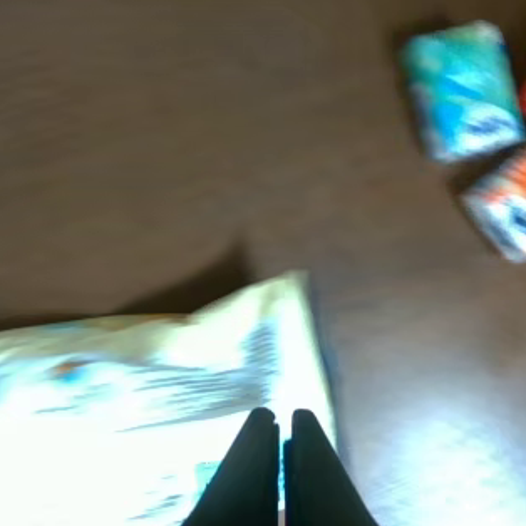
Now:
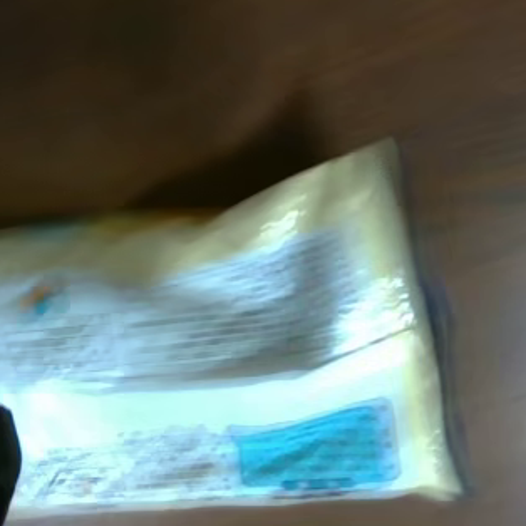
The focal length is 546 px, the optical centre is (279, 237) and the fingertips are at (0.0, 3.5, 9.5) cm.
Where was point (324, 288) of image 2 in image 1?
[265, 360]
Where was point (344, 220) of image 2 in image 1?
[277, 318]
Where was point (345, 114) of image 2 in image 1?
[267, 254]
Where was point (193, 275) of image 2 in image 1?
[180, 352]
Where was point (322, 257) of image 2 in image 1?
[264, 341]
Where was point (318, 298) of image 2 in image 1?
[262, 367]
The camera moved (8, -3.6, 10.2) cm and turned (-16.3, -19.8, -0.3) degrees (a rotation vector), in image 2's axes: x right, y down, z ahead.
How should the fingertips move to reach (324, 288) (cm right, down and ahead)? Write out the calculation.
In image 1: (265, 360)
Lens distortion: small
Corrected for the turn = (265, 360) rotated by (16.3, 19.8, 0.3) degrees = (459, 204)
Shift in x = 459 - 324 = 135 px
Pixels from centre = 459 - 279 = 180 px
Depth = (focal length * move right - pixels from centre * move ahead) / shift = (546 * 8 - 180 * 10.2) / 135 = (4368 - 1836) / 135 = 2532 / 135 = 18.8 cm
Right of the camera = (x - centre x) * depth / focal length = (324 - 279) * 18.8 / 546 = 1.5 cm
Down from the camera = (y - centre y) * depth / focal length = (288 - 237) * 18.8 / 546 = 1.8 cm
Offset = (right, down, depth) - fingertips = (1.5, 1.8, 18.8) - (0.0, 3.5, 9.5) = (1.5, -1.7, 9.3) cm
Is that point where the fingertips would close? no
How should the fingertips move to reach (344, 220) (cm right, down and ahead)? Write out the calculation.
In image 1: (277, 318)
Lens distortion: small
Corrected for the turn = (277, 318) rotated by (16.3, 19.8, 0.3) degrees = (474, 161)
Shift in x = 474 - 344 = 130 px
Pixels from centre = 474 - 279 = 195 px
Depth = (focal length * move right - pixels from centre * move ahead) / shift = (546 * 8 - 195 * 10.2) / 130 = (4368 - 1989) / 130 = 2379 / 130 = 18.3 cm
Right of the camera = (x - centre x) * depth / focal length = (344 - 279) * 18.3 / 546 = 2.2 cm
Down from the camera = (y - centre y) * depth / focal length = (220 - 237) * 18.3 / 546 = -0.6 cm
Offset = (right, down, depth) - fingertips = (2.2, -0.6, 18.3) - (0.0, 3.5, 9.5) = (2.2, -4.1, 8.8) cm
Is that point where the fingertips would close? no
